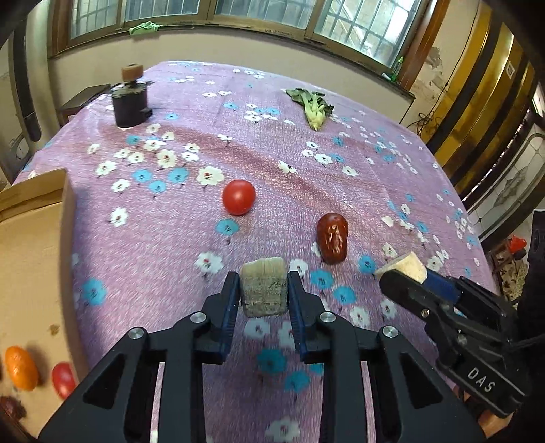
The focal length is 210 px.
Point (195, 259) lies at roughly 0.159 m from the camera.
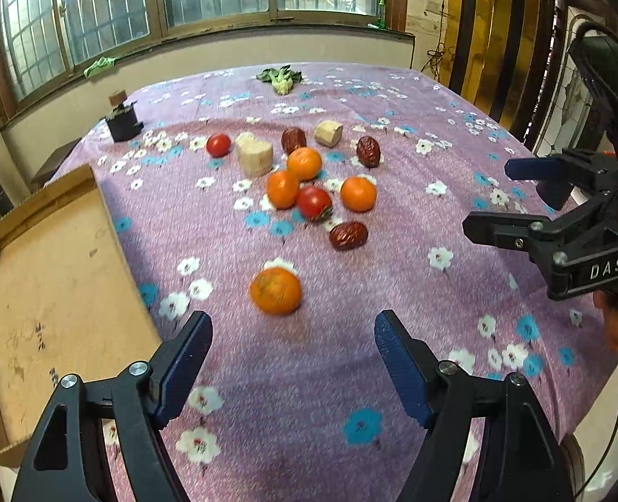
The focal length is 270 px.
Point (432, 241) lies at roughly 0.219 m from the camera.
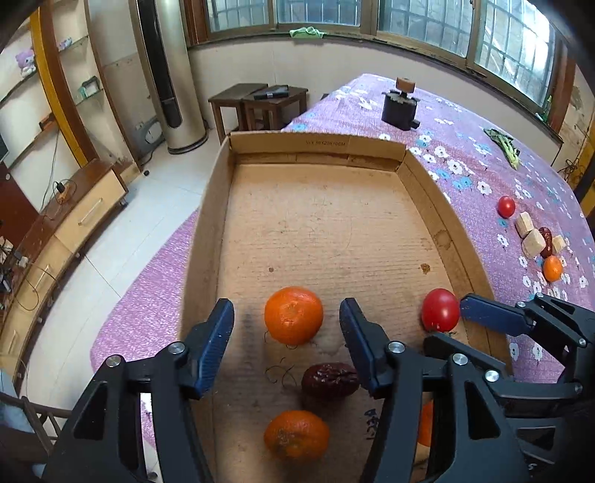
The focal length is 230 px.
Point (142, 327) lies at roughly 0.143 m from the camera.
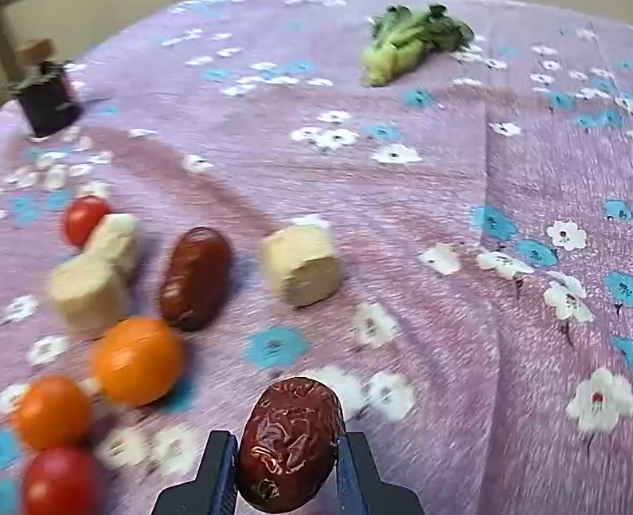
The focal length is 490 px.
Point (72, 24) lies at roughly 1.552 m from the camera.
